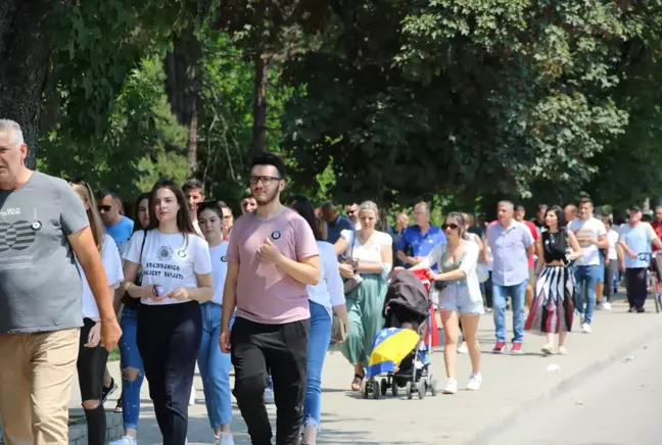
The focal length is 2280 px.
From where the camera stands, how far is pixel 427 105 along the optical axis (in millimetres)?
39379

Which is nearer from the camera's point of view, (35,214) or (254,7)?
(35,214)

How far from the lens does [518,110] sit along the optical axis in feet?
128

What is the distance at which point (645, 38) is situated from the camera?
2042 inches

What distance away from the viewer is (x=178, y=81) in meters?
53.0

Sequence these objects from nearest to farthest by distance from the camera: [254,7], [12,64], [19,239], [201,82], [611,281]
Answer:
[19,239], [12,64], [254,7], [611,281], [201,82]

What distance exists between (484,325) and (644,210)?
116 ft

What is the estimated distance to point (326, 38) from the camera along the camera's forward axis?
3938cm

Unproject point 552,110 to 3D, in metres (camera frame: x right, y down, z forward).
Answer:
(4.12, -2.08, 42.54)

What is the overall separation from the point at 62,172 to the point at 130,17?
26.2 m

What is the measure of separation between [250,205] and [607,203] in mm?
41458

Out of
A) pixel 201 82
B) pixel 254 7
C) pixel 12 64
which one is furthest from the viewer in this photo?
pixel 201 82

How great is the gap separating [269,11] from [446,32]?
46.3ft

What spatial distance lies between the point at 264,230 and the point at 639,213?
28994 millimetres

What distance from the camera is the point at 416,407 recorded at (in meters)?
18.5

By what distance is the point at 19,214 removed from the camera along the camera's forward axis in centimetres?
974

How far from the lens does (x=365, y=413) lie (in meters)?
17.9

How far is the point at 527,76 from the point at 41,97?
2479 cm

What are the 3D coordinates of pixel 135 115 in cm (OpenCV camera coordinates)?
(-333, -182, 3892)

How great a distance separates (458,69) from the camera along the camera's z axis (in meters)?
38.0

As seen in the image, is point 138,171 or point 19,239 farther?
point 138,171

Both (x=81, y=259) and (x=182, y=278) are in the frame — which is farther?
(x=182, y=278)

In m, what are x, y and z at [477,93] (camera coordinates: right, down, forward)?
(2.49, -2.20, 38.85)
